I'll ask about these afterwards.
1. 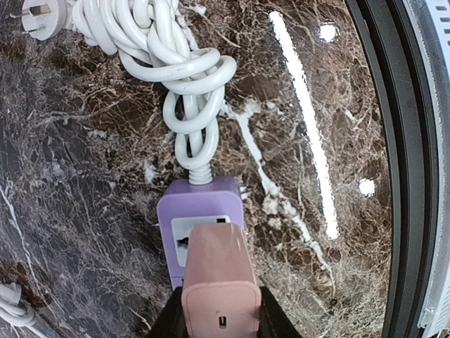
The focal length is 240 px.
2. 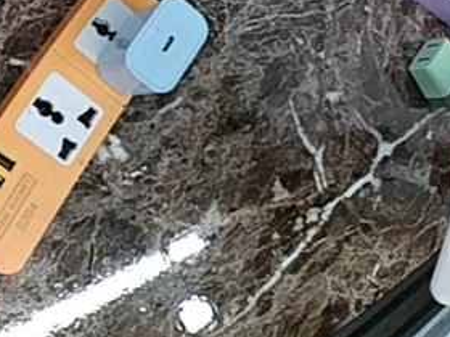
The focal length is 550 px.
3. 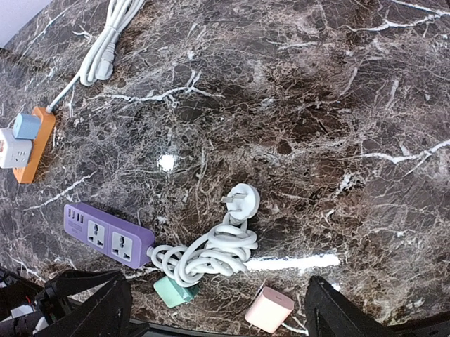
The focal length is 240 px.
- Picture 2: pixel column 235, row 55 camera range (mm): 341
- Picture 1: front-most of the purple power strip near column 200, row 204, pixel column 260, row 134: purple power strip near column 200, row 204
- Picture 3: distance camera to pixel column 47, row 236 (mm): 387
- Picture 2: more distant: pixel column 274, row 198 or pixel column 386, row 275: pixel column 386, row 275
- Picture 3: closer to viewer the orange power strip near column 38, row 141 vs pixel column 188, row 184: pixel column 188, row 184
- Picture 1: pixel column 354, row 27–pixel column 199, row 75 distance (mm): 119
